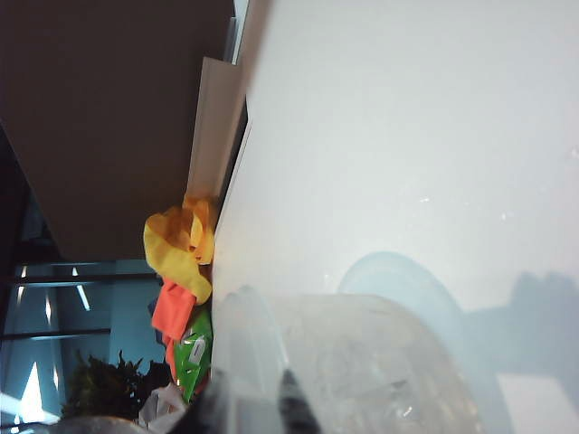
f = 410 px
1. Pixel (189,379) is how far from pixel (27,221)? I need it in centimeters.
471.9cm or so.
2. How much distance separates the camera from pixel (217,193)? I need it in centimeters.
Maybe 83.0cm.
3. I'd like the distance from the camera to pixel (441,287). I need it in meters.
The depth is 0.166m.
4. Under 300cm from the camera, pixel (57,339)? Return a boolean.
False
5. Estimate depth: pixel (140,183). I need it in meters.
Pixel (140,183) sits about 0.840m away.
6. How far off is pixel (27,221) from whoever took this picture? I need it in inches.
180.5in, roughly.
